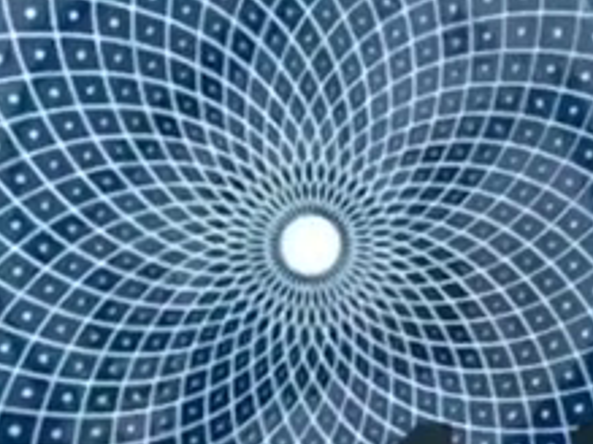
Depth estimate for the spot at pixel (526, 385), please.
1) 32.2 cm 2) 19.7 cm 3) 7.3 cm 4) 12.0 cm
2)
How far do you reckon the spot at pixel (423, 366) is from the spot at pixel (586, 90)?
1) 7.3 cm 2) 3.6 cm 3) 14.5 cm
1)
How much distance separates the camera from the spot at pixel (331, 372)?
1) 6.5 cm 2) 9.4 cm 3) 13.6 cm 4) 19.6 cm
4)
